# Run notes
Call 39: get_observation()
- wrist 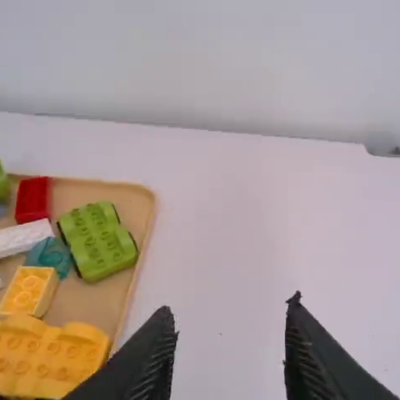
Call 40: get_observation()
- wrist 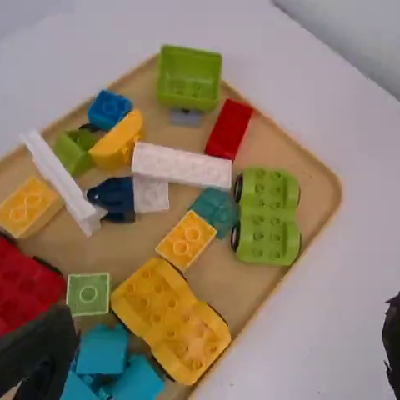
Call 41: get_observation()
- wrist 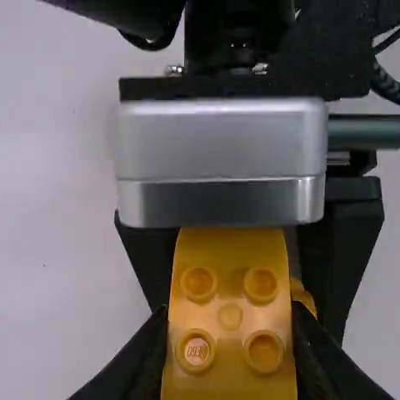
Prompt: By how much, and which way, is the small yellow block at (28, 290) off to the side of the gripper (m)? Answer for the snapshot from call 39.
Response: The off-center distance of the small yellow block at (28, 290) from the gripper centerline is 0.182 metres left.

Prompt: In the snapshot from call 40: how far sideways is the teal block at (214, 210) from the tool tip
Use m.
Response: Measured left/right from the fingertips, the teal block at (214, 210) sits 0.014 metres left.

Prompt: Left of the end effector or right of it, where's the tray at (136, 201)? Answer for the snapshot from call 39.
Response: To bring the tool in line with the tray at (136, 201), nudge it left.

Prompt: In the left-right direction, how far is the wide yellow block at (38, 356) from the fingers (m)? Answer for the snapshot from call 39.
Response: With respect to the gripper tips, the lateral displacement of the wide yellow block at (38, 356) is 0.149 metres left.

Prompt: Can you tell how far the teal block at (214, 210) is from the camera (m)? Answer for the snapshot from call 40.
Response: Looking through the camera, the teal block at (214, 210) is about 0.312 metres away.

